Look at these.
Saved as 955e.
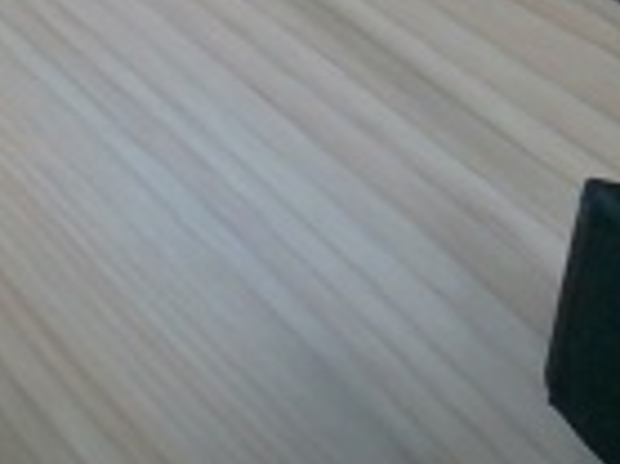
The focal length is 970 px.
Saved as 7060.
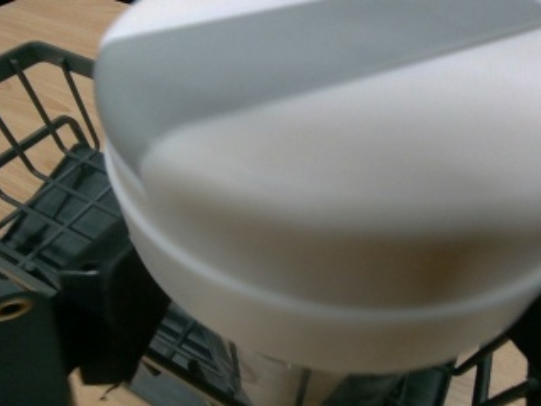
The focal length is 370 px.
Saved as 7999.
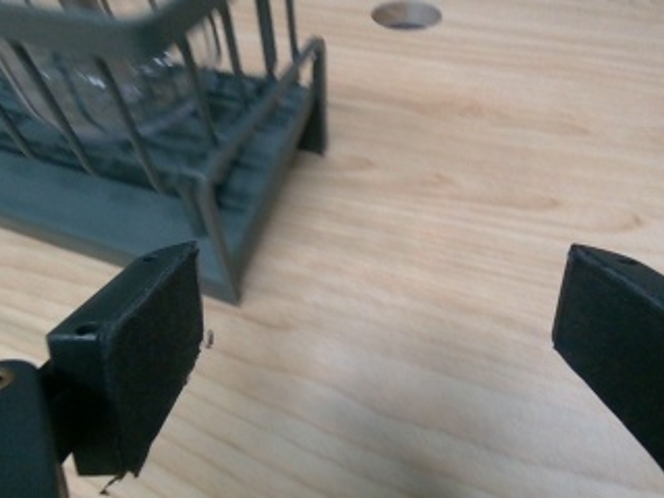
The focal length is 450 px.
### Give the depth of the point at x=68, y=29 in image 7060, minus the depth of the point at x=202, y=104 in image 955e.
264 millimeters

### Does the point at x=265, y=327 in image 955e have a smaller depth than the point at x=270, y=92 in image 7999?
yes

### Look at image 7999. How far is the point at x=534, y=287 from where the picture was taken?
approximately 169 millimeters

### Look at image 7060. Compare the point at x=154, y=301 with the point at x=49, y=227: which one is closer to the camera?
the point at x=154, y=301

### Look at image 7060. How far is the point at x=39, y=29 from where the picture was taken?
approximately 412 millimeters

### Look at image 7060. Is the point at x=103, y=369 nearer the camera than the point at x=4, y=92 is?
yes

